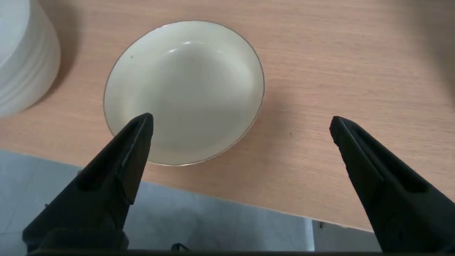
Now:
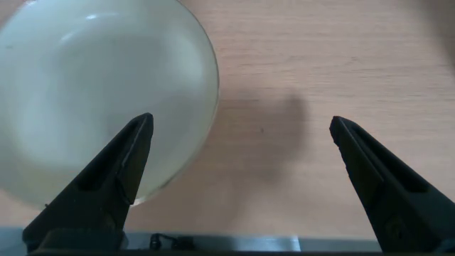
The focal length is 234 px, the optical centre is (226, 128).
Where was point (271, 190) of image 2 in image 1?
[291, 178]
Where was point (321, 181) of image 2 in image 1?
[332, 179]
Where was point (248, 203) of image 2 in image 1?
[272, 185]
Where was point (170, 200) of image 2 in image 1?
[214, 172]
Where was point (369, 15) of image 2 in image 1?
[386, 60]
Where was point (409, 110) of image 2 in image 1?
[413, 135]
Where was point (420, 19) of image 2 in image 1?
[430, 67]
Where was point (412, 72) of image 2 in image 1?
[419, 106]
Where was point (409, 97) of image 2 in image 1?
[414, 125]
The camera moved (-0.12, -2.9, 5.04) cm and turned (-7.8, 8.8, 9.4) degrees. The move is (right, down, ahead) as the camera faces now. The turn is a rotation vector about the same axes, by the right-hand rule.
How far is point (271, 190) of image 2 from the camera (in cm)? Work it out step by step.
Match in image 1: (291, 178)
Lens distortion: small
With the camera's turn undone = (291, 178) rotated by (7.8, -8.8, -9.4) degrees = (257, 137)
Shift in y = 137 - 190 = -53 px
Pixels from centre = 137 - 128 = 9 px
Depth = (focal length × move down - pixels from centre × move ahead) / shift = (234 × (-2.9) - 9 × 5.04) / (-53) = (-678.6 - 45.36) / (-53) = -723.96 / (-53) = 13.7 cm
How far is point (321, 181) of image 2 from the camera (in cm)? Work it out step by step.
Match in image 1: (332, 179)
Lens distortion: small
With the camera's turn undone = (332, 179) rotated by (7.8, -8.8, -9.4) degrees = (294, 131)
Shift in y = 131 - 181 = -50 px
Pixels from centre = 131 - 128 = 3 px
Depth = (focal length × move down - pixels from centre × move ahead) / shift = (234 × (-2.9) - 3 × 5.04) / (-50) = (-678.6 - 15.12) / (-50) = -693.72 / (-50) = 13.9 cm
